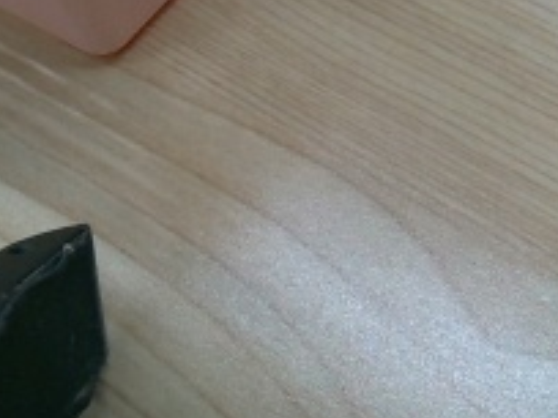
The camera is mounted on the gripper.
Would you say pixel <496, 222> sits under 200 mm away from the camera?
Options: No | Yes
Yes
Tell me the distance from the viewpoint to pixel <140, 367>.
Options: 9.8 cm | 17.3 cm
9.8 cm
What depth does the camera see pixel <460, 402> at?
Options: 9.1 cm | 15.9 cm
9.1 cm
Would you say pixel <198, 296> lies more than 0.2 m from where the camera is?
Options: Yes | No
No
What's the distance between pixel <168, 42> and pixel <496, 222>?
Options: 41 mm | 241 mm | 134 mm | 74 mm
74 mm
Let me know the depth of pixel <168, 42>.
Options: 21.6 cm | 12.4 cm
12.4 cm
